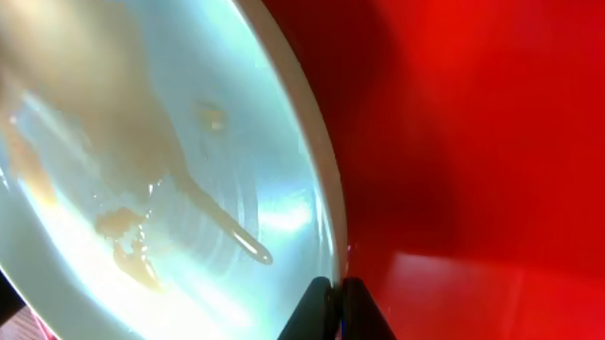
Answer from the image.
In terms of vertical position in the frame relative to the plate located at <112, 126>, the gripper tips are further down.
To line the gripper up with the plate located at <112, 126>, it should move 2.7 inches left and 0.7 inches up.
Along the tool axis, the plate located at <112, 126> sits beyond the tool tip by 2.0 inches.
